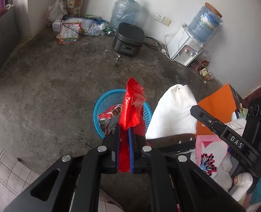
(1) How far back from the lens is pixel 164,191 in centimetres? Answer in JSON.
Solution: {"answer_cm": 4.4}
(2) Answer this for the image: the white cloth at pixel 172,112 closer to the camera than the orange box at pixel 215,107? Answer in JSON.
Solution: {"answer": true}
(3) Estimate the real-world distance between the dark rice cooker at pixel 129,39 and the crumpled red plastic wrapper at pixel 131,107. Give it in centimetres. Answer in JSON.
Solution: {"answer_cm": 78.4}
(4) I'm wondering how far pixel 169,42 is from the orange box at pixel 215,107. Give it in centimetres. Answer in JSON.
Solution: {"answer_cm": 95.8}
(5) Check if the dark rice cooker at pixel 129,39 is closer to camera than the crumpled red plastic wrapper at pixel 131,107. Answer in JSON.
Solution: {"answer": false}
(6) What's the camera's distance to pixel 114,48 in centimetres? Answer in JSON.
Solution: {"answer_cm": 86.4}
